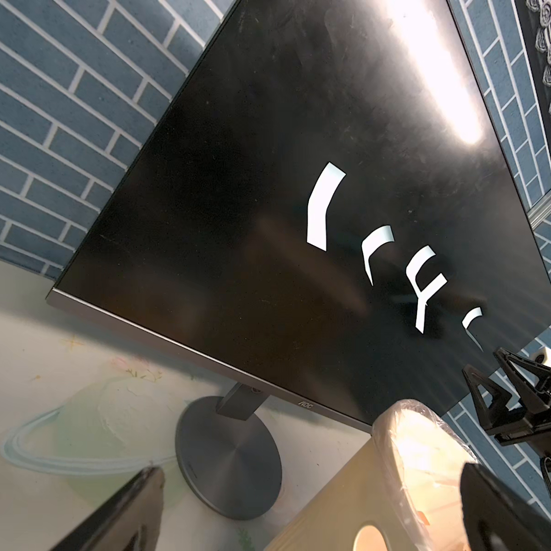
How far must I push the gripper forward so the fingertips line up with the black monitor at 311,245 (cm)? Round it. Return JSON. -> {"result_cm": 22}
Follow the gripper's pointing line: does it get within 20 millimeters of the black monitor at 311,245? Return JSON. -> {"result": true}
